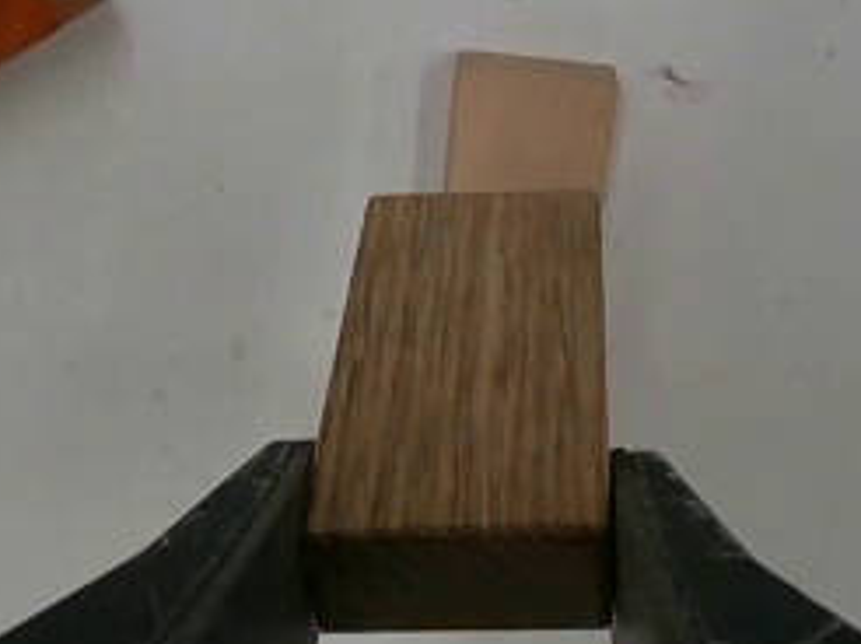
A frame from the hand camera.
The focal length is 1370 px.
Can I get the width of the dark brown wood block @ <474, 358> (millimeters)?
29

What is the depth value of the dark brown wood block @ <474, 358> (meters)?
0.148

